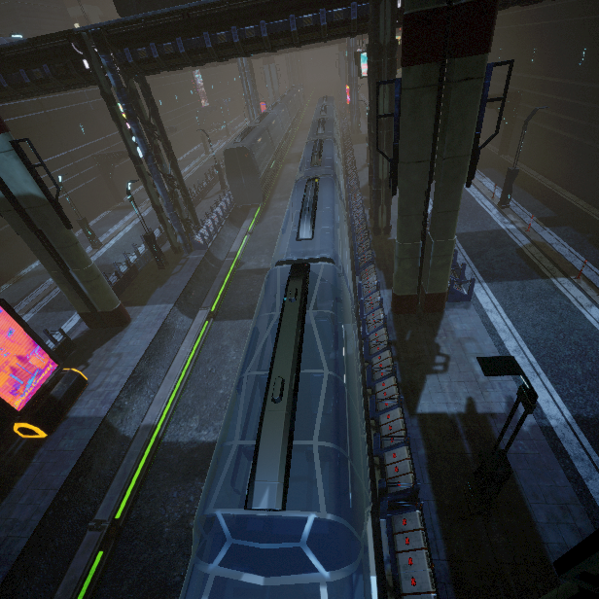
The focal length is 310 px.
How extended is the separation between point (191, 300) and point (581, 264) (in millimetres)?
20360

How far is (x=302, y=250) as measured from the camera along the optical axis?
1253cm

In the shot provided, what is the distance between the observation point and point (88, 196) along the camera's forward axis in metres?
30.5

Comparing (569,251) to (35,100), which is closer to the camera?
(569,251)

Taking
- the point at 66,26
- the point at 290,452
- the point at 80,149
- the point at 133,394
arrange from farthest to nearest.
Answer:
1. the point at 66,26
2. the point at 80,149
3. the point at 133,394
4. the point at 290,452

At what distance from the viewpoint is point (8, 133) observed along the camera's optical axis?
11.1 m

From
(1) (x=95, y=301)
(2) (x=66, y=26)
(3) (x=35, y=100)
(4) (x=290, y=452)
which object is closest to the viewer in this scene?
(4) (x=290, y=452)

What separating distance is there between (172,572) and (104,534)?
7.63 feet

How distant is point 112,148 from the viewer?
33742mm

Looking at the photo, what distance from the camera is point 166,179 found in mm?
21327

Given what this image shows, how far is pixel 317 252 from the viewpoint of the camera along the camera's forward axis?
1334 cm

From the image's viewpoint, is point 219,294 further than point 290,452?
Yes

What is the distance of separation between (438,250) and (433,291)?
1965 millimetres

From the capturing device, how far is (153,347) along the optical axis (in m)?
15.1

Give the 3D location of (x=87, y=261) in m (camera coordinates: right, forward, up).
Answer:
(-9.61, 14.20, 1.75)

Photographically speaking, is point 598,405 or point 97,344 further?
point 97,344

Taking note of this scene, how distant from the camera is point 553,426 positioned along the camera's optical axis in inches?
366

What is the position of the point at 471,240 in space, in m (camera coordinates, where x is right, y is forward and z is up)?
(9.92, 17.84, 3.41)

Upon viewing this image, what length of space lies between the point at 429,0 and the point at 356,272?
1078 centimetres

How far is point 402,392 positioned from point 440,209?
6552 millimetres

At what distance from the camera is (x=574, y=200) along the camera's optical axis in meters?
19.7

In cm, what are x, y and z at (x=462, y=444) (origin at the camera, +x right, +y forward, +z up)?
(488, 929, -435)

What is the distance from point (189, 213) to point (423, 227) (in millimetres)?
17200
